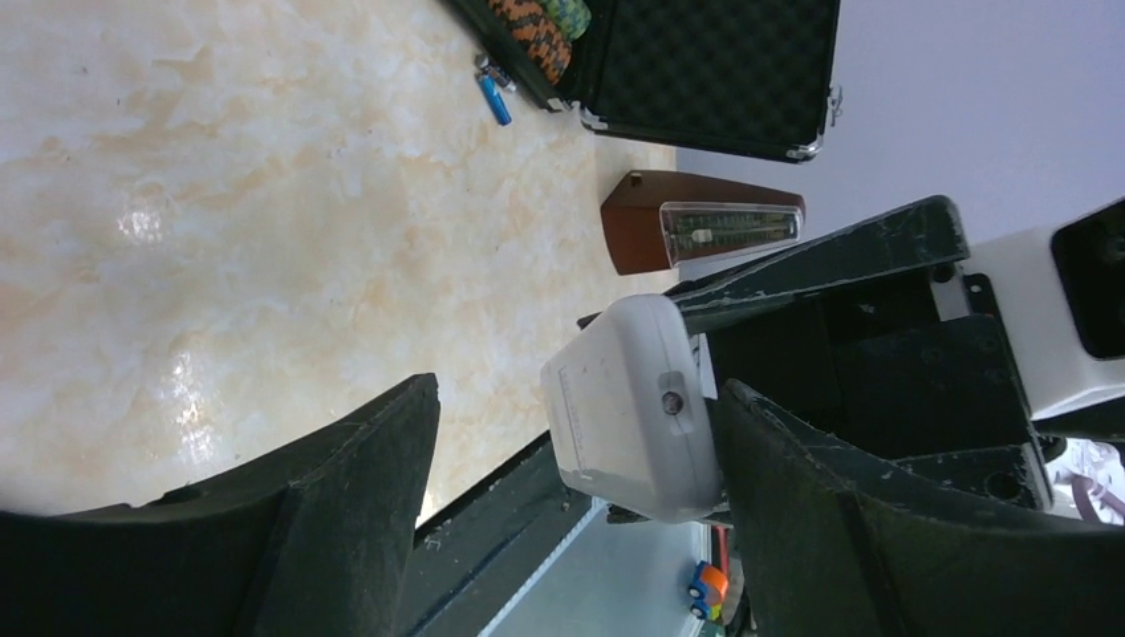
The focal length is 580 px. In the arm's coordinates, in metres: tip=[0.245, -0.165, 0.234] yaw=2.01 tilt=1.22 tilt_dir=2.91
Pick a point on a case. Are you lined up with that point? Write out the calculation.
Case: at (626, 408)
Where the gripper would land, going straight down: (571, 393)
Gap right in the image ≈ -0.008 m, after correcting for the viewing angle (in raw pixels, the point is right of the landing spot)
Gap up in the image ≈ -0.001 m
Image right, in the arm's axes = (cos(yaw), sin(yaw)) = (cos(2.01), sin(2.01)) = (-0.425, 0.905)
Image up, in the arm's axes = (-sin(yaw), cos(yaw)) = (-0.905, -0.425)
Move = gap right · image right + gap up · image up = -0.008 · (-0.425, 0.905) + (-0.001) · (-0.905, -0.425) = (0.004, -0.007) m
Goal = tip + move = (0.245, -0.165) + (0.004, -0.007) = (0.249, -0.172) m
Length of the move = √(0.004² + (-0.007)²) = 0.008 m
Lined up (within 0.02 m)? 0.008 < 0.02, so yes
